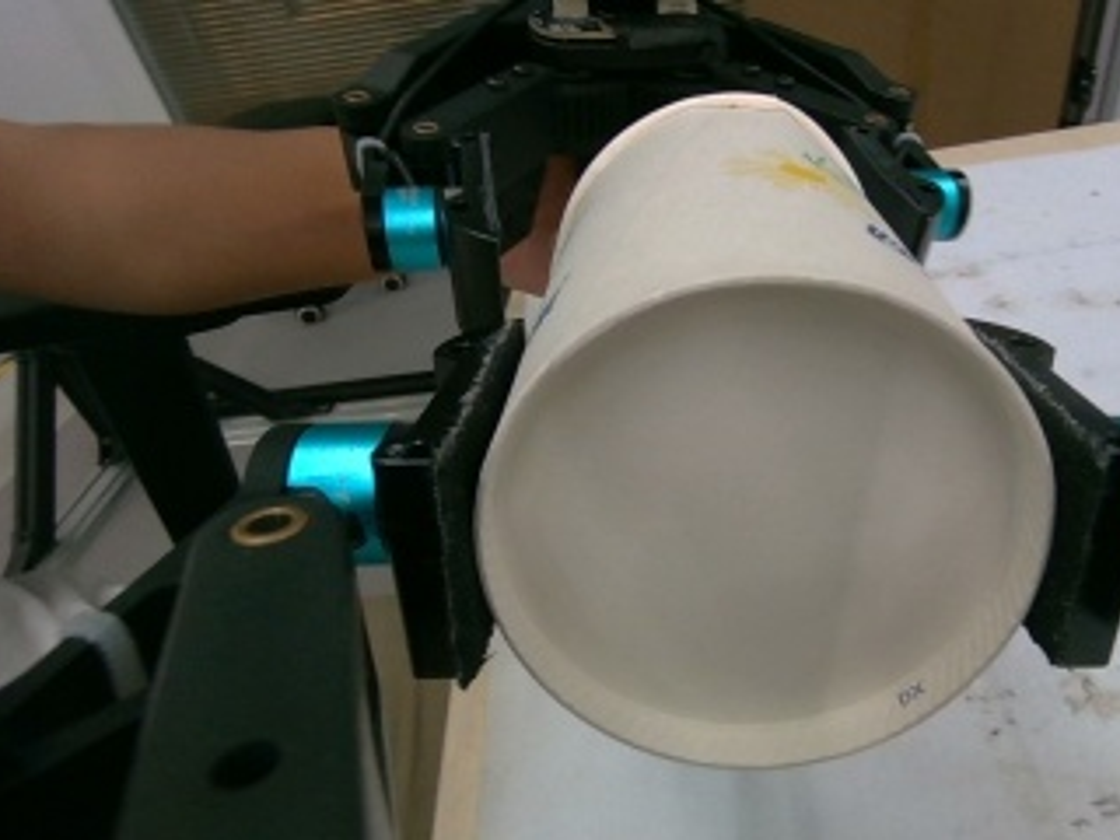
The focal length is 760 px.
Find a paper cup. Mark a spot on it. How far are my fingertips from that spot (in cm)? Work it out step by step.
Where the fingertips would meet: at (734, 463), depth: about 11.2 cm
Paper cup: at (764, 481), depth: about 7.6 cm
Forward = object depth - fingertip depth = 7.6 - 11.2 = -3.6 cm
Right of the fingertips: about 0.0 cm
Down from the fingertips: about 0.0 cm
Total distance = sqrt(forward^2 + right^2 + down^2) = sqrt((-3.6)^2 + 0.0^2 + 0.0^2) = 3.6 cm
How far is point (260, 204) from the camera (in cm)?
30.0
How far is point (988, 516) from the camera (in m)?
0.078
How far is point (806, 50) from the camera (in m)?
0.200
